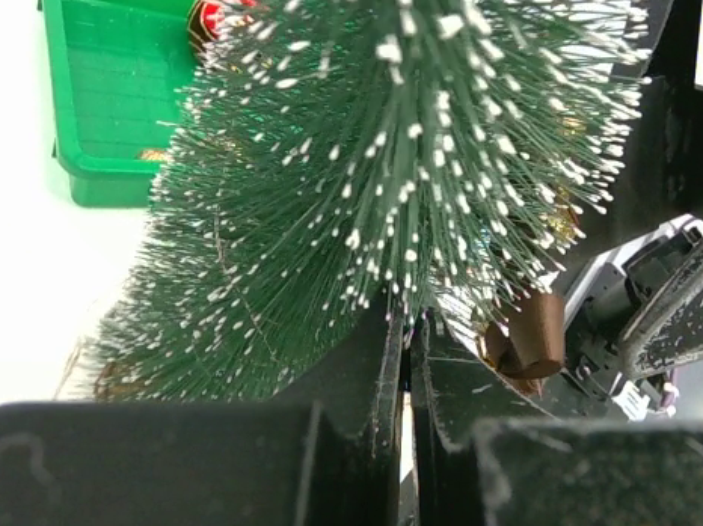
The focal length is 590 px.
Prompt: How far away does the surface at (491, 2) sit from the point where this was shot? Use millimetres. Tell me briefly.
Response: 96 millimetres from the camera.

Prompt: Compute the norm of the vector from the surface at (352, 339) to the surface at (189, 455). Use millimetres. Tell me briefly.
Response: About 73 millimetres.

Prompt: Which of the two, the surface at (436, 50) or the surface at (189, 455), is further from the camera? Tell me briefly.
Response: The more distant is the surface at (436, 50).

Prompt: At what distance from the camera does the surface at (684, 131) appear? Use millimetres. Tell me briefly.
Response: It's roughly 199 millimetres from the lens.

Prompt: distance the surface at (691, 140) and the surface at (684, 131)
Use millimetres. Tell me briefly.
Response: Approximately 6 millimetres.

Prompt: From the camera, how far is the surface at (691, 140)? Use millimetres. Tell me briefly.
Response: I'd estimate 202 millimetres.

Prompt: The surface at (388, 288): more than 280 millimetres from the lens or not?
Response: No.

